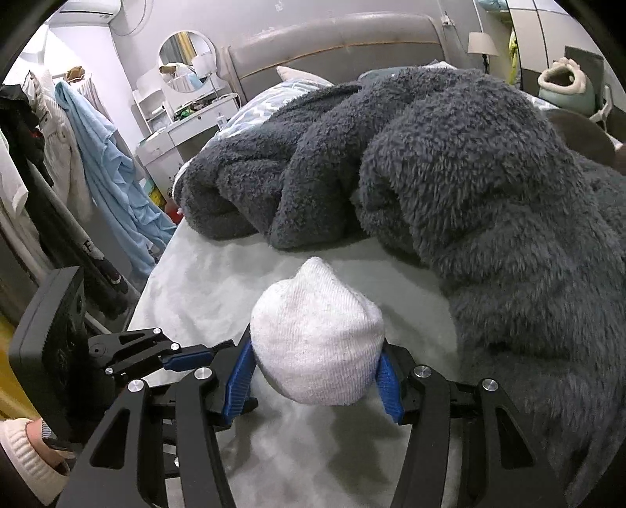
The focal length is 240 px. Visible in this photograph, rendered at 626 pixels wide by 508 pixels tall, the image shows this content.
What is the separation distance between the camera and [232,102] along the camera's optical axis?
3.792ft

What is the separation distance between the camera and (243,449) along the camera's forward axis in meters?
0.131

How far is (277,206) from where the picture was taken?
271 millimetres

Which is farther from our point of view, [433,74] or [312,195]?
[312,195]

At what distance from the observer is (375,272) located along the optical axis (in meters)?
0.220

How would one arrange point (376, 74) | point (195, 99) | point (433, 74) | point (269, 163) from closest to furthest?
point (433, 74) → point (269, 163) → point (376, 74) → point (195, 99)

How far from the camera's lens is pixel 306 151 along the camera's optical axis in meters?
0.189

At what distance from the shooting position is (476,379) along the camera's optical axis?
102 mm

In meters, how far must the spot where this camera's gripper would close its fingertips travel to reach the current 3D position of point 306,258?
0.140

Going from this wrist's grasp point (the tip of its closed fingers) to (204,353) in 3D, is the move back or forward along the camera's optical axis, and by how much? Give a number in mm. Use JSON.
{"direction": "forward", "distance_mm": 36}

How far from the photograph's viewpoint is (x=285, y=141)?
270 mm

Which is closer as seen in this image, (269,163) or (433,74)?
(433,74)

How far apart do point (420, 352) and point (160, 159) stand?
1.760 meters

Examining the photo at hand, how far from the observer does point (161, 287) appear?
1.014ft

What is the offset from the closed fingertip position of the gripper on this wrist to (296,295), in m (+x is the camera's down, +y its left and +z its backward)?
(-0.023, 0.008, 0.030)

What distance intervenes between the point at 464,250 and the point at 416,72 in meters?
0.151

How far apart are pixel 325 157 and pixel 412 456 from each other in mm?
193

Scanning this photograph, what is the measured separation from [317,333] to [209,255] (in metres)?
0.282

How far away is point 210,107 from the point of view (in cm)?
114.4

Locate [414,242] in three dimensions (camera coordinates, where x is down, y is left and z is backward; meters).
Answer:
(-0.012, -0.059, -0.130)

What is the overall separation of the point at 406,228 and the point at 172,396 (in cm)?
15.7

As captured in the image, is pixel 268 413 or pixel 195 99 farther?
pixel 195 99

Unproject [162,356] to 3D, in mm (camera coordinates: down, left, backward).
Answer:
(72, 116, -149)

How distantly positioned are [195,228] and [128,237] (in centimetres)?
89.3

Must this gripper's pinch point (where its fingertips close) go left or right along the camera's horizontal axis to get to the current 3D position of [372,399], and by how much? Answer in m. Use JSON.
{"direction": "right", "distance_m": 0.039}

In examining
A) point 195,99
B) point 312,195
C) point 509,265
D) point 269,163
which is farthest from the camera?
point 195,99

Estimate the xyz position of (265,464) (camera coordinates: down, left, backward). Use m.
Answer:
(0.140, 0.033, -0.120)
